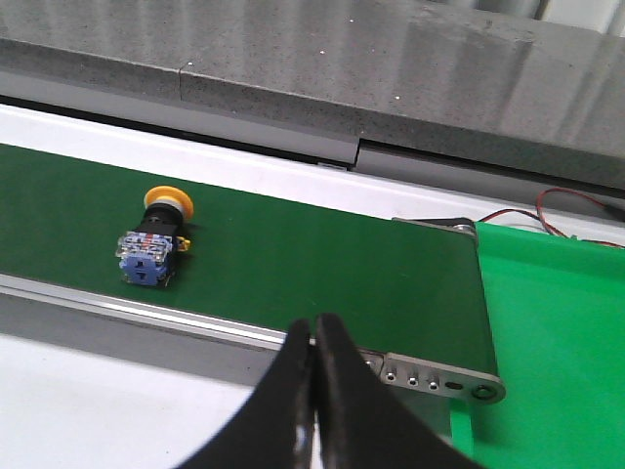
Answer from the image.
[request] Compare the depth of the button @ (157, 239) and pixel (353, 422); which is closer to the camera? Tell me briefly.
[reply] The closer one is pixel (353, 422).
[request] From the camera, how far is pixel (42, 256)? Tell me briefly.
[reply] Depth: 14 inches.
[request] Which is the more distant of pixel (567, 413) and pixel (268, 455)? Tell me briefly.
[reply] Pixel (567, 413) is farther.
